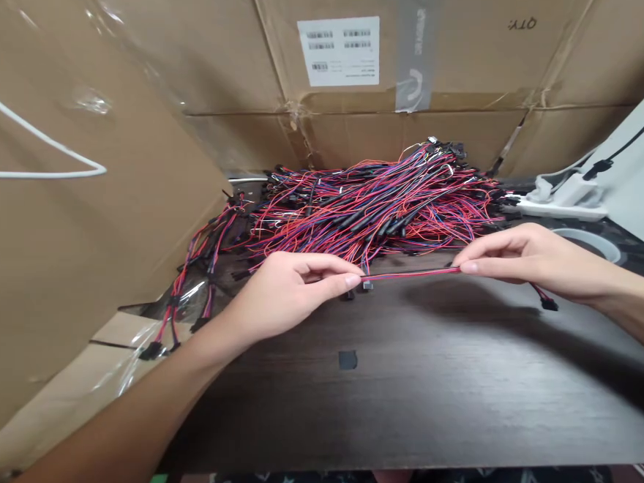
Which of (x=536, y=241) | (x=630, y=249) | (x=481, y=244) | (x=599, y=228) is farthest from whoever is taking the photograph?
(x=599, y=228)

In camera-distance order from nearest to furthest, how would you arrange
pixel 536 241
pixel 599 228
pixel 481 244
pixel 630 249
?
pixel 536 241 < pixel 481 244 < pixel 630 249 < pixel 599 228

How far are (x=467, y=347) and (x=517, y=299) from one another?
97 mm

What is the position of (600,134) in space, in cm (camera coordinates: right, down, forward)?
(46.3, -23.9, 29.4)

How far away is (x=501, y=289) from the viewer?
246 mm

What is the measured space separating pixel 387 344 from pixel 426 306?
7.1cm

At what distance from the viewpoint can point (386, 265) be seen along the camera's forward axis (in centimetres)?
30.9

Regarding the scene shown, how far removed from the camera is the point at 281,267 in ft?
0.60

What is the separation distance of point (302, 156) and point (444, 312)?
1.420 ft

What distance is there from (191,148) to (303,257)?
35.3cm

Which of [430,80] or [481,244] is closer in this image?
[481,244]

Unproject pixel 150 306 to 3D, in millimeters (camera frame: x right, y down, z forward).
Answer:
(-203, 105, 333)

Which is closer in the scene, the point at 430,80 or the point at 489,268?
the point at 489,268

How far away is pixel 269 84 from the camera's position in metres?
0.35

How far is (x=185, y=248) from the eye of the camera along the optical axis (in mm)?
381

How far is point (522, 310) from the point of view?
224 mm

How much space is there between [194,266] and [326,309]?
211 mm

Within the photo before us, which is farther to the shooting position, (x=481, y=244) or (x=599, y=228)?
(x=599, y=228)

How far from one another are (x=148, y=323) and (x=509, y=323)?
1.304 ft

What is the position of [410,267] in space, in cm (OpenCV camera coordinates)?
(12.1, 4.7, 29.9)

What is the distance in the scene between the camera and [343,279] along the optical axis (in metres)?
0.20

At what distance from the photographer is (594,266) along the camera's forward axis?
5.09 inches

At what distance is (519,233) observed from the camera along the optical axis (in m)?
0.16
